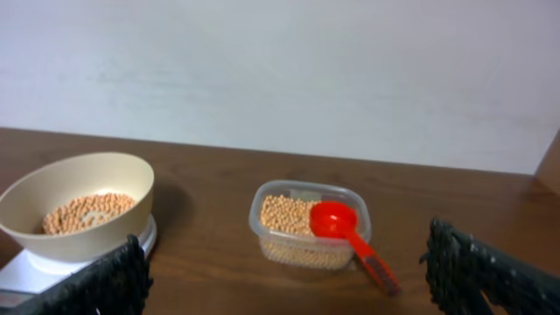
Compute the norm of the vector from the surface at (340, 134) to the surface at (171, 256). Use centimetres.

~42.0 cm

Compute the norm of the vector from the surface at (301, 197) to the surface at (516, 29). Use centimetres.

~50.4 cm

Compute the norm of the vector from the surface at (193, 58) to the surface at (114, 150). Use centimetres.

~27.1 cm

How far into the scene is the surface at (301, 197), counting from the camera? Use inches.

17.3 in.

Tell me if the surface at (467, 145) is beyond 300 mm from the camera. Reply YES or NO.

YES

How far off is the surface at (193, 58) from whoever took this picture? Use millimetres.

571 mm, roughly.

